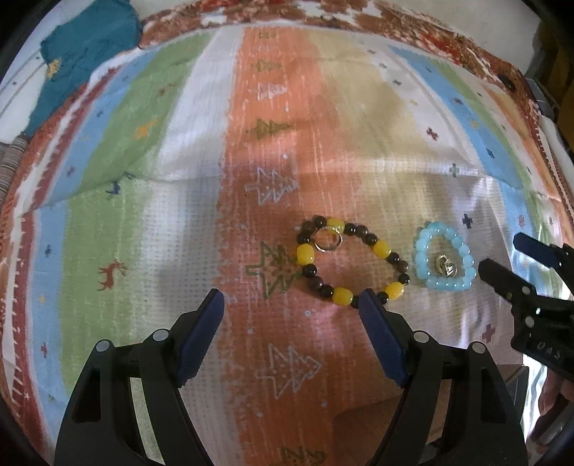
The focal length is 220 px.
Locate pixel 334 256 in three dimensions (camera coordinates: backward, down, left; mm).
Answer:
(-154, 14, -31)

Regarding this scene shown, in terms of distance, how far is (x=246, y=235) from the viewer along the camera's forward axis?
154 mm

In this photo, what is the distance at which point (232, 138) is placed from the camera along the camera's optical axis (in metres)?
0.183

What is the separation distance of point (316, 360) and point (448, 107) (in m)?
0.384

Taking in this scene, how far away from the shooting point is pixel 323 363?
0.416 feet

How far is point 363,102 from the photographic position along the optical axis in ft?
0.698

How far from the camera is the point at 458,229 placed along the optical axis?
0.165 m

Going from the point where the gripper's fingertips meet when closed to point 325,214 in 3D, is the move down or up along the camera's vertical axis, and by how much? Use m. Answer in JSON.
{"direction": "up", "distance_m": 0.051}

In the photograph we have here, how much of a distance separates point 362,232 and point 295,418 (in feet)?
0.467

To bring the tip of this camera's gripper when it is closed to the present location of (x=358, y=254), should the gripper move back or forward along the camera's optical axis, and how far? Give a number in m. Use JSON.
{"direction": "forward", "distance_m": 0.025}

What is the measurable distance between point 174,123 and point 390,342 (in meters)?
0.254

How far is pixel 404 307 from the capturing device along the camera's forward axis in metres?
0.143

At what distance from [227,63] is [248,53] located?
0.147 feet

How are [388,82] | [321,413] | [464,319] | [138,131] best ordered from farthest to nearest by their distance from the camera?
[388,82] > [138,131] > [464,319] > [321,413]

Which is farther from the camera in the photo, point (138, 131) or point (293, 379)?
point (138, 131)

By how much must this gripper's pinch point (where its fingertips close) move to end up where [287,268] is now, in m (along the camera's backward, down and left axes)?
(-0.018, -0.013, 0.002)

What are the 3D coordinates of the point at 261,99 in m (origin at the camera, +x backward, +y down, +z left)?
(-0.204, -0.149, 0.032)

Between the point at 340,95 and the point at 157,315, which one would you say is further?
the point at 340,95

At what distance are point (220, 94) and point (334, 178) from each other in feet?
0.546

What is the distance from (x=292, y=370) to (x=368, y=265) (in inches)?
3.58

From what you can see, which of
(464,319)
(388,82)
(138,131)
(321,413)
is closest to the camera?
(321,413)

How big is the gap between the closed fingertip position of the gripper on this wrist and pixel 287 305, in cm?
1.4

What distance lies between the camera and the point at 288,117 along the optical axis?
0.196 m

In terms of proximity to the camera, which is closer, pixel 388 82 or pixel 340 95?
pixel 340 95

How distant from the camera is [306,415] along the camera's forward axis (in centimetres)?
11.1

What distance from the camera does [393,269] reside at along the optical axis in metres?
0.153

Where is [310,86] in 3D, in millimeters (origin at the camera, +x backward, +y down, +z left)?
(-218, -179, -24)
